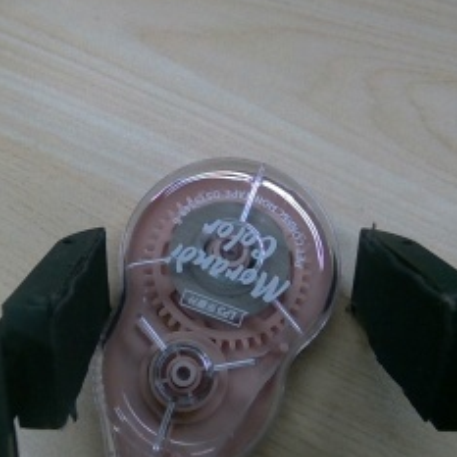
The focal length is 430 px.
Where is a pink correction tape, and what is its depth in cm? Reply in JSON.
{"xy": [230, 269], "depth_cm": 8.8}
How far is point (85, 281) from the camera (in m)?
0.075
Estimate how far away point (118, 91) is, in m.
0.134
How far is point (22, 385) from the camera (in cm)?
6.4
